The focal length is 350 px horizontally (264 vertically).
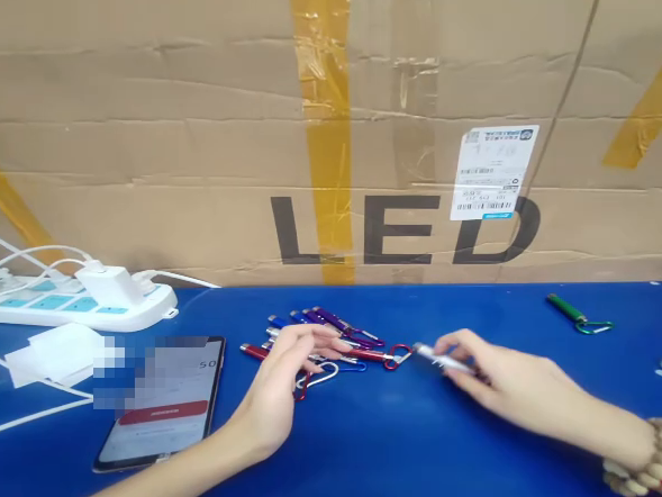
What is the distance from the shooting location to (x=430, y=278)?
1.611 ft

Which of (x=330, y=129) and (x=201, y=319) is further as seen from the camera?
(x=201, y=319)

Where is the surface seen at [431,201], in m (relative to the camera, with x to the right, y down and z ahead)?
(0.121, -0.071, 0.432)

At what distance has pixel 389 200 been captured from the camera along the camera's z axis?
1.425 feet

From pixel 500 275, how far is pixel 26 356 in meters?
0.563

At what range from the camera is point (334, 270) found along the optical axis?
19.54 inches

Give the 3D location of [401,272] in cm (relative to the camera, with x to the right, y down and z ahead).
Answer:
(10.1, 4.6, 49.0)

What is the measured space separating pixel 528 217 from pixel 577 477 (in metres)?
0.354

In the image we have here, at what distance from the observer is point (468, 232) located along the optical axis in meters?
0.451

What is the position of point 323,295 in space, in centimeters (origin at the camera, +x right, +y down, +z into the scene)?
(-1.0, 9.3, 51.2)

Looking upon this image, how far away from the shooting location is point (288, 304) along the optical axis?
51.3 centimetres

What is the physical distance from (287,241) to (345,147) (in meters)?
0.164

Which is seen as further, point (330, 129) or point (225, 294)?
point (225, 294)

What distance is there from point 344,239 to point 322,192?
0.262 ft

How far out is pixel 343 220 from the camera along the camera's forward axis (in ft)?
1.481

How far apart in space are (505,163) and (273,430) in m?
0.403

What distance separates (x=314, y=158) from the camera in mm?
411

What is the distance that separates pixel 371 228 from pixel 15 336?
1.503 feet

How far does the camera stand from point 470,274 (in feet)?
1.584

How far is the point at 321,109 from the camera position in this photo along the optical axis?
381mm
